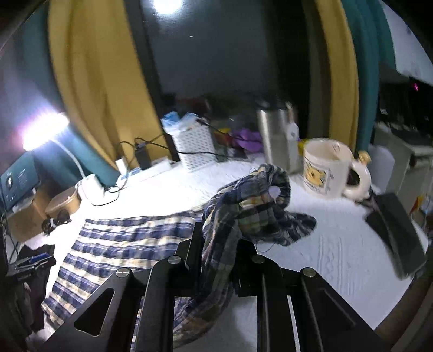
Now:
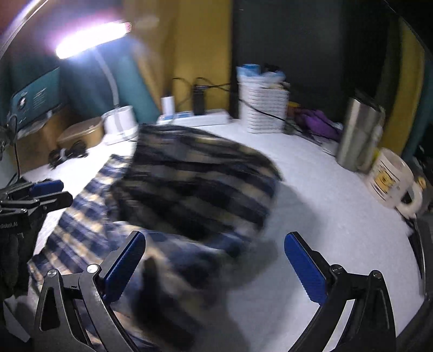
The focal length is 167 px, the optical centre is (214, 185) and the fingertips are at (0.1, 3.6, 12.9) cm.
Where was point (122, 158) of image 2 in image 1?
[93, 221]
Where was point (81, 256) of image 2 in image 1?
[75, 293]
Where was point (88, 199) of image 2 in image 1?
[75, 255]
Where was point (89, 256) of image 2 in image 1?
[80, 291]
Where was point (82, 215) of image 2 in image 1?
[73, 267]
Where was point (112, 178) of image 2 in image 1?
[88, 237]
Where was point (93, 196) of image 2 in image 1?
[78, 253]
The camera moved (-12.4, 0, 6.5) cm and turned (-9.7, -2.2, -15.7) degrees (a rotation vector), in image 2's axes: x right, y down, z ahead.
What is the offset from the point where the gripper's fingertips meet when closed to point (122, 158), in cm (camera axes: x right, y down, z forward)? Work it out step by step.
In image 1: (93, 221)
Lens distortion: too large to triangulate
Depth by eye ≈ 28.9 cm
Right of the camera ≈ -18.1 cm
Down from the camera ≈ -5.3 cm
Offset = (right, down, depth) - fingertips = (-18.1, -5.3, 28.9) - (0.1, 3.6, 12.9) = (-18.2, -8.9, 16.0) cm
Would closing now pinch that exact spot? no
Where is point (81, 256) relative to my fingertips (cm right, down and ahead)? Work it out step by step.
In image 1: (75, 293)
Lens distortion: too large to triangulate
Depth by eye ≈ 15.0 cm
Right of the camera ≈ -17.4 cm
Down from the camera ≈ 9.2 cm
Offset = (right, down, depth) - fingertips = (-17.4, 9.2, 15.0) - (0.1, 3.6, 12.9) = (-17.5, 5.6, 2.1) cm
Would closing now pinch that exact spot? no
